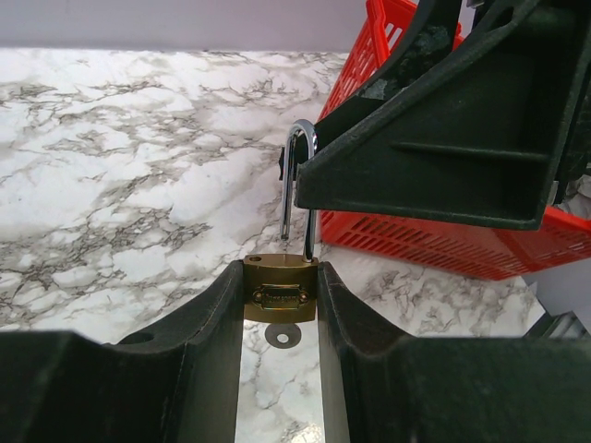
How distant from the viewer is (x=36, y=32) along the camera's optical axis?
0.49 m

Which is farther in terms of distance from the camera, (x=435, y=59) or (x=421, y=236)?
(x=421, y=236)

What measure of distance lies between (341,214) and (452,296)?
284mm

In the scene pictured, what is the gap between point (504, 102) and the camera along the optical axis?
0.12 m

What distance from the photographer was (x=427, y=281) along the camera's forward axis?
60.7 centimetres

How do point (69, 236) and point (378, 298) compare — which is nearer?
point (69, 236)

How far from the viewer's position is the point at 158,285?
1.365 ft

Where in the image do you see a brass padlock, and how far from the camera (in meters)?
[280,289], 0.113 meters

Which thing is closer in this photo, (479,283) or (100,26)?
(100,26)

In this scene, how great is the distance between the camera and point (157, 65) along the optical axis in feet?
1.89

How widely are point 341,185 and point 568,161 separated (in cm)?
8.0

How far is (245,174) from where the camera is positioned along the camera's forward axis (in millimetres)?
548

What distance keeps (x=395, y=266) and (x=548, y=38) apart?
50.7 centimetres

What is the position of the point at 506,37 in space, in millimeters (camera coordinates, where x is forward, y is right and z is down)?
(106, 62, -56)

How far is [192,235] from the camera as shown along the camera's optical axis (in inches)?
18.24

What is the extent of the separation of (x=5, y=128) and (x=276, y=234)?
35.5 cm

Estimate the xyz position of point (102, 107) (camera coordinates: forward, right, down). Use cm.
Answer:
(49.6, -27.0, -16.4)

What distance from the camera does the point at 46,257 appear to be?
1.245 feet

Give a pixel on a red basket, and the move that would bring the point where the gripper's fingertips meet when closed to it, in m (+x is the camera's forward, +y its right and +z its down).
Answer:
[434,242], offset (0.373, 0.204, 0.005)
